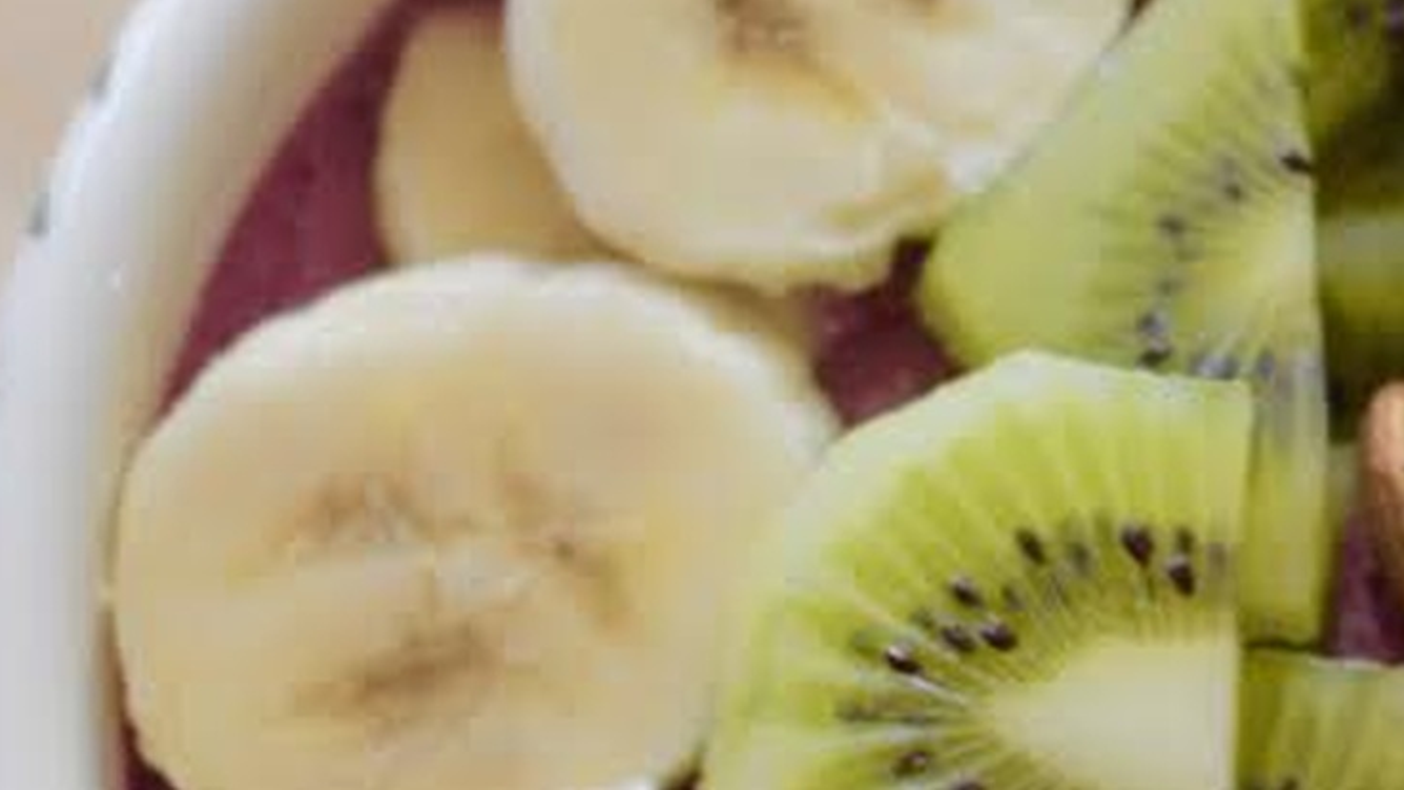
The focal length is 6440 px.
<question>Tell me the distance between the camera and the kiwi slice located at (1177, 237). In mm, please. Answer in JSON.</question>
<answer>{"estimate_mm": 340}</answer>
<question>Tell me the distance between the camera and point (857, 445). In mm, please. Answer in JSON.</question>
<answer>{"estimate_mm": 332}</answer>
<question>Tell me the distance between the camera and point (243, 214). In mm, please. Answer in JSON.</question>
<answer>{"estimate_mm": 343}</answer>
